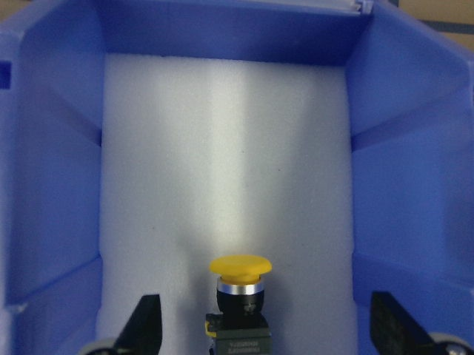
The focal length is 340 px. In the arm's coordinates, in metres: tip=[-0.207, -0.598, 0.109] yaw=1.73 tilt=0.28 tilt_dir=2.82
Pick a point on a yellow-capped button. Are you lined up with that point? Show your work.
Yellow-capped button: at (235, 269)
Spot straight below the gripper: (250, 288)
Error right in the picture ≈ -0.007 m
Error up in the picture ≈ 0.010 m
Picture right, in the arm's axes = (cos(yaw), sin(yaw)) = (cos(1.73), sin(1.73)) = (-0.159, 0.987)
Picture up, in the arm's axes = (-sin(yaw), cos(yaw)) = (-0.987, -0.159)
Move = error right × picture right + error up × picture up = -0.007 × (-0.159, 0.987) + 0.010 × (-0.987, -0.159) = (-0.009, -0.008) m
Target = tip + move = (-0.207, -0.598) + (-0.009, -0.008) = (-0.216, -0.606) m
Distance to move = √((-0.009)² + (-0.008)²) = 0.012 m
Lined up (within 0.02 m)? 0.012 < 0.02, so yes
